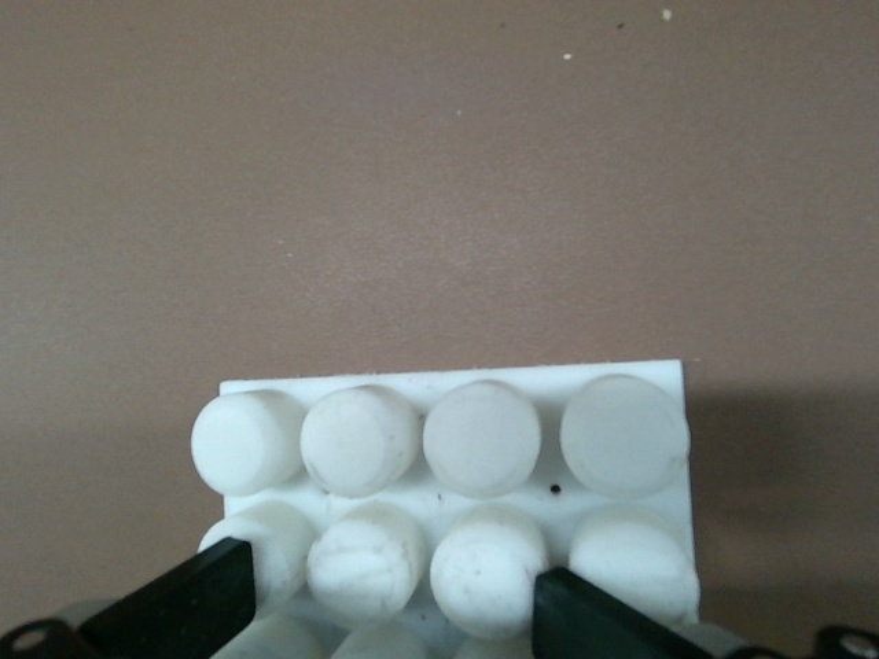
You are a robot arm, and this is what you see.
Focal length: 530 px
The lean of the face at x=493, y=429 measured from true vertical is 85 deg.
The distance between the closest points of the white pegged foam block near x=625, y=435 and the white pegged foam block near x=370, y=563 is 4.0 cm.
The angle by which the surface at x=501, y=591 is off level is 8 deg.
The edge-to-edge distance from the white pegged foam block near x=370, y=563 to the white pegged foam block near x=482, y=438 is 1.6 cm.
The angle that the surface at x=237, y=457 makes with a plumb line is 87 deg.
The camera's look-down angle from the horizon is 75 deg.
